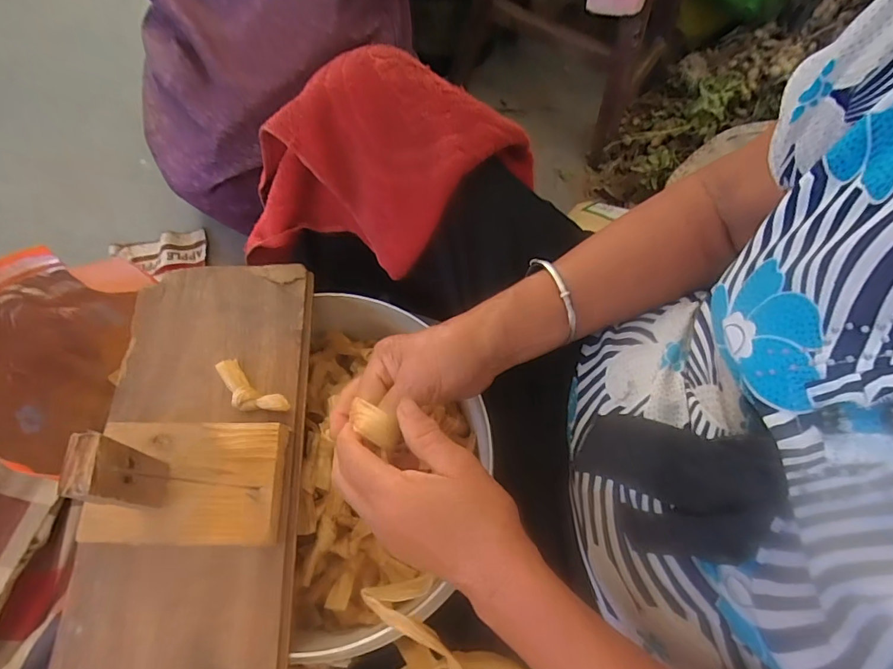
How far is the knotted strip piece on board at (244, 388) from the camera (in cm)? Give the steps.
Edge pixels: (219, 361), (286, 412)
Physical span ≈ 6.9 cm
Span in the image = √((286 - 219)² + (412 - 361)²) = 84 px
Focal length ≈ 460 px
Depth = focal length · physical span / span in the image = 460 · 6.9 / 84 = 37.8 cm
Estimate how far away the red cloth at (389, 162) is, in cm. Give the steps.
Edge pixels: (261, 162), (534, 162)
Physical span ≈ 23.7 cm
Span in the image = 534 - 261 = 273 px
Depth = focal length · physical span / span in the image = 460 · 23.7 / 273 = 39.9 cm
